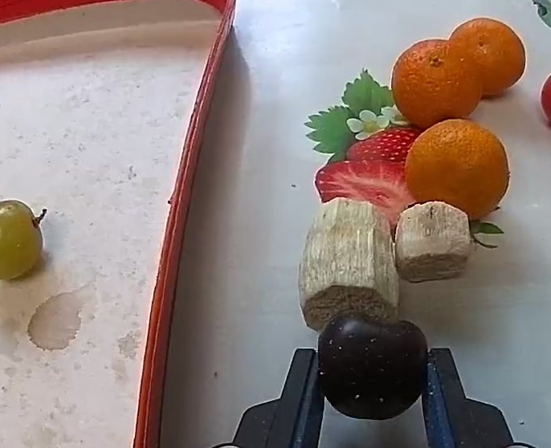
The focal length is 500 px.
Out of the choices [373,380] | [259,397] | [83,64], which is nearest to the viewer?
[373,380]

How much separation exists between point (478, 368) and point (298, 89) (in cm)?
13.5

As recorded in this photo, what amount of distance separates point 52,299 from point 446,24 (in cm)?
22.4

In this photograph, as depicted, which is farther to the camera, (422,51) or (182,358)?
(422,51)

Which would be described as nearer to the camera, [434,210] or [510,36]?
[434,210]

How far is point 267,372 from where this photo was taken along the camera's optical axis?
14.1cm

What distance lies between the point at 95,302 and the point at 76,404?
34 mm

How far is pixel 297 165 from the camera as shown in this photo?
18.4 centimetres

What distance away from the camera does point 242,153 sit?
189mm

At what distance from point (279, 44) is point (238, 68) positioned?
0.03 m

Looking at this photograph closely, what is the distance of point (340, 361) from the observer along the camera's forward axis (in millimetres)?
110

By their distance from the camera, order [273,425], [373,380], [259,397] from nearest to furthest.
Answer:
1. [273,425]
2. [373,380]
3. [259,397]

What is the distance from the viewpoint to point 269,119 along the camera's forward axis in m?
0.20

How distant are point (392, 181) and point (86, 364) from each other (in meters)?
0.12

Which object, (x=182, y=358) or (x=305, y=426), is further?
(x=182, y=358)

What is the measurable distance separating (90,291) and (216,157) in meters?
0.07

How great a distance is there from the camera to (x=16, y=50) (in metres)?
0.24

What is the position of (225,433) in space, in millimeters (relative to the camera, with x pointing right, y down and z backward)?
(-16, 58, -131)

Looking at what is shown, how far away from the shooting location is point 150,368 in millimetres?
115

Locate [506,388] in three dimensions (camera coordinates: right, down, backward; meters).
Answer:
(0.068, 0.050, -0.131)

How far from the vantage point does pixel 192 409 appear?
5.34 inches

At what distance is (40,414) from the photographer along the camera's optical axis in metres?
0.13

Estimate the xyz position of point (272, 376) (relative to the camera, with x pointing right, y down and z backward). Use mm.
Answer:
(-2, 44, -140)
